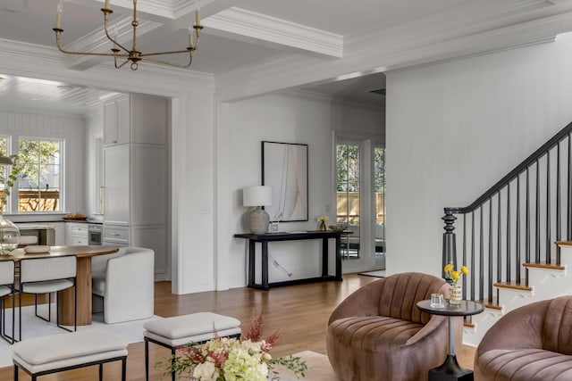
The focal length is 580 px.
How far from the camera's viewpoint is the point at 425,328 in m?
3.67

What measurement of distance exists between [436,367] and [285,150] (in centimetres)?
532

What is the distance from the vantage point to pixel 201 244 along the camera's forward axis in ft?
25.4

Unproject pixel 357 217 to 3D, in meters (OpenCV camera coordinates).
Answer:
(1.18, 0.44, 9.59)

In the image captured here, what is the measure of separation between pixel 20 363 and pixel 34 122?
7.98 metres

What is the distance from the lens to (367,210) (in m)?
9.66

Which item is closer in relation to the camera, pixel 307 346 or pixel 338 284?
pixel 307 346

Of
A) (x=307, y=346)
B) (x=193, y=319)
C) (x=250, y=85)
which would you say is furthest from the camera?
(x=250, y=85)

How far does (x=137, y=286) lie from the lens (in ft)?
19.7

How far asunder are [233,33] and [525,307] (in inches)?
127

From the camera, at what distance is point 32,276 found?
5020 mm

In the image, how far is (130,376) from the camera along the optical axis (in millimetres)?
4121

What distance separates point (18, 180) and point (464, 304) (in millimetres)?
8738

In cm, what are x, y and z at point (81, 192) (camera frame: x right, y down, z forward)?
(-376, 3, 1074)

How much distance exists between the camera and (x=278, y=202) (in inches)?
337

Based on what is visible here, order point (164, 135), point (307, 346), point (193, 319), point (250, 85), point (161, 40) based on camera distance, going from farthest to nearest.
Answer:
1. point (164, 135)
2. point (250, 85)
3. point (161, 40)
4. point (307, 346)
5. point (193, 319)

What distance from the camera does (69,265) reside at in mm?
5223

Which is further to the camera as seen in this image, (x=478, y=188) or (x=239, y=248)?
(x=239, y=248)

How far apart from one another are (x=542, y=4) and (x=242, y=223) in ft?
16.4

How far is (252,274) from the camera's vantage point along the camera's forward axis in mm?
8148

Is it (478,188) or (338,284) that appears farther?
(338,284)

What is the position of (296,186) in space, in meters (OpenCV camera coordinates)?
(0.15, -0.07, 8.77)

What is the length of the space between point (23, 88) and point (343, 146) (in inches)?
193
